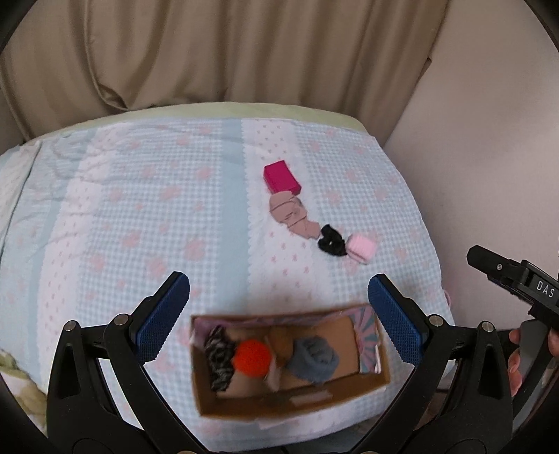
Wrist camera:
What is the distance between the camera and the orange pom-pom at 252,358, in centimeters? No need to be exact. 29 cm.
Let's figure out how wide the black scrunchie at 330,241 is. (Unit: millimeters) 54 mm.
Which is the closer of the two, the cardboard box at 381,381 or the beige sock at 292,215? The cardboard box.
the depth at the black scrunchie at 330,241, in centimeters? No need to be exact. 48 cm.
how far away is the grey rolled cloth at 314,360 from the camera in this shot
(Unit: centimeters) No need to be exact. 29 cm.
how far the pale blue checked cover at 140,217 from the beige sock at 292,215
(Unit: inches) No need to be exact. 15 in.
